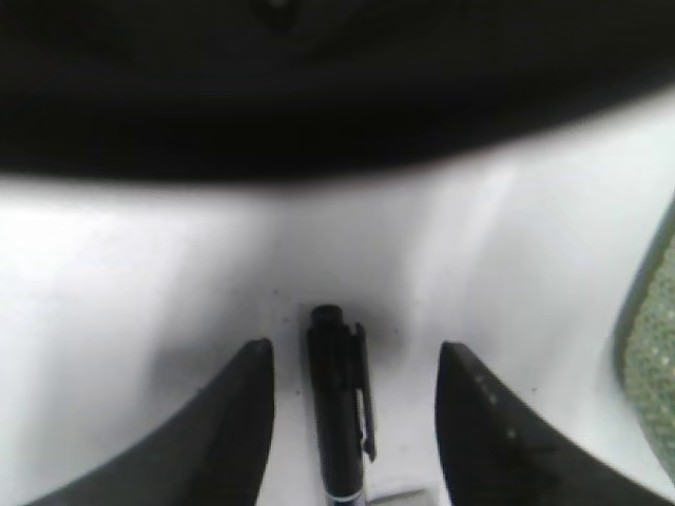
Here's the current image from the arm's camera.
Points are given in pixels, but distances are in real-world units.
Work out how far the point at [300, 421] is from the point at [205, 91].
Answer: From the point at [300, 421] to the point at [205, 91] it is 91 mm.
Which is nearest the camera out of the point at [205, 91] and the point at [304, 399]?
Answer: Comparing the point at [205, 91] with the point at [304, 399], the nearer to the camera is the point at [205, 91].
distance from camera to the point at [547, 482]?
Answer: The camera is separated from the point at [547, 482] by 66 mm.
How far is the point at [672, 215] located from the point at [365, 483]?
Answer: The point at [672, 215] and the point at [365, 483] sit about 117 mm from each other.
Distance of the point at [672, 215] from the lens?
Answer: The depth of the point at [672, 215] is 147 mm.
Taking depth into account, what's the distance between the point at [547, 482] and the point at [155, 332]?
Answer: The actual distance between the point at [547, 482] and the point at [155, 332] is close to 95 mm.
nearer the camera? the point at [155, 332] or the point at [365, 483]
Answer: For the point at [155, 332] versus the point at [365, 483], closer to the camera is the point at [155, 332].
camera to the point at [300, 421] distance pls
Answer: Looking through the camera, the point at [300, 421] is about 145 mm away.
